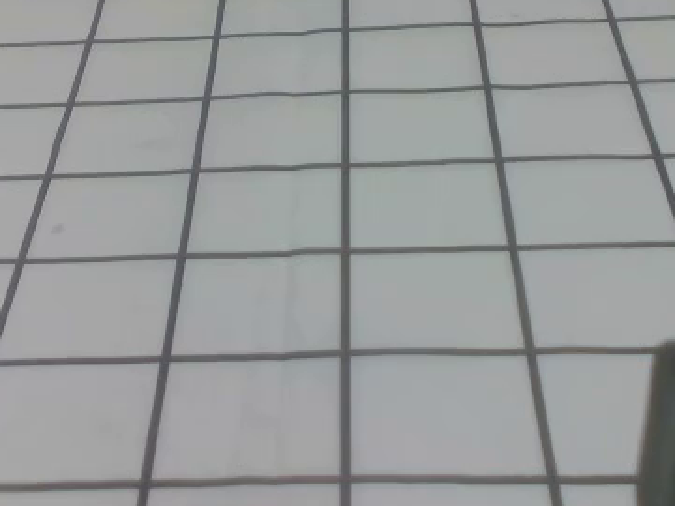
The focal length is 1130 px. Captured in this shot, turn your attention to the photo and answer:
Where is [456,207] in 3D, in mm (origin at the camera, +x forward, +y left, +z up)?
(340, -36, 14)

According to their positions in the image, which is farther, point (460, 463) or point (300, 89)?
point (300, 89)

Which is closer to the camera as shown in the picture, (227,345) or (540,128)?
(227,345)

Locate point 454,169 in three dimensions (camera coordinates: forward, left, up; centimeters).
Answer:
(35.3, -3.6, 2.6)

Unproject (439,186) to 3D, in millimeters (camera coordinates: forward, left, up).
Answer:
(347, -31, 20)

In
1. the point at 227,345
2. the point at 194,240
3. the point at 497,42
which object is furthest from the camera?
the point at 497,42

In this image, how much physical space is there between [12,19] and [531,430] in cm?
26.7

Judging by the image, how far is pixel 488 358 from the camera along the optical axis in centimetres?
29.6

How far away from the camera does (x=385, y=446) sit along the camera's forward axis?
277 mm

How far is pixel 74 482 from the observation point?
27.4 centimetres

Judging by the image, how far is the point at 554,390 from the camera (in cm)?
28.7

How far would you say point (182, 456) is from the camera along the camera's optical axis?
0.279 m

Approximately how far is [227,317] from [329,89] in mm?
110

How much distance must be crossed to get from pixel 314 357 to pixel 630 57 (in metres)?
0.170

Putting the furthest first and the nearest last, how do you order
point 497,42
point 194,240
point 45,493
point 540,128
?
point 497,42 → point 540,128 → point 194,240 → point 45,493

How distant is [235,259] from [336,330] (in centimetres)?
4.2

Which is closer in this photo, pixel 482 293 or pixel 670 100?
pixel 482 293

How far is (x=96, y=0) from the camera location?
43.9 centimetres

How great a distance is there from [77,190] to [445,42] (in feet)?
0.465

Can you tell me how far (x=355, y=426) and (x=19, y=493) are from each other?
3.25 inches

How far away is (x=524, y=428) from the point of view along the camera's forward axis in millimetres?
279

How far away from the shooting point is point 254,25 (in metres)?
0.420

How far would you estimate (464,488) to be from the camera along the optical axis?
0.268 meters
